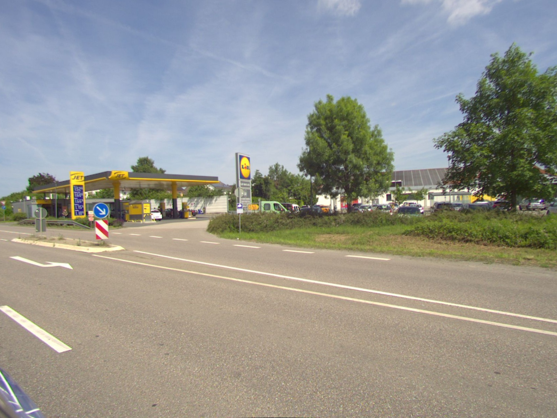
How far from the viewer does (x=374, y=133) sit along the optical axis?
21.7 m

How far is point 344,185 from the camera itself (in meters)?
20.0

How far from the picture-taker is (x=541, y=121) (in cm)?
1793

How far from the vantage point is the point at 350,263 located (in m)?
9.72

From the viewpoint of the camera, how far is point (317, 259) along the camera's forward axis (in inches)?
422

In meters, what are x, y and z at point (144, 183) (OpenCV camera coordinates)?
(-17.65, -3.25, 45.74)

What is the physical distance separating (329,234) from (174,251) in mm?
8273

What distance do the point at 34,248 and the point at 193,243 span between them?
6878mm

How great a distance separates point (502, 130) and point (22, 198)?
8323 cm

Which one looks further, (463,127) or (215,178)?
(215,178)

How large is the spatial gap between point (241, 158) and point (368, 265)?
20842 millimetres

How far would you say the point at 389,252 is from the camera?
11.6m

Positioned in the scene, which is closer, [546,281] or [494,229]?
[546,281]

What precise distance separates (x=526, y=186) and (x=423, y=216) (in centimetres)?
557

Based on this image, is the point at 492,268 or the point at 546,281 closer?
the point at 546,281

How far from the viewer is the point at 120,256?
40.2 feet

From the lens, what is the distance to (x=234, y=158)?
28148mm

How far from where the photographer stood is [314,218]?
20809mm

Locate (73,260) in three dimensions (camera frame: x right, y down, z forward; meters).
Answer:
(-6.72, 1.63, 11.40)

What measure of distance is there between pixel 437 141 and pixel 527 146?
15.7 ft

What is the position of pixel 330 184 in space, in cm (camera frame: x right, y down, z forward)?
(299, -134, 1977)

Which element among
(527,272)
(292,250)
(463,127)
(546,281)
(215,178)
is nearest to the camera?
(546,281)

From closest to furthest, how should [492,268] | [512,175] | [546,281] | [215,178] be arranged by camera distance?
[546,281] < [492,268] < [512,175] < [215,178]
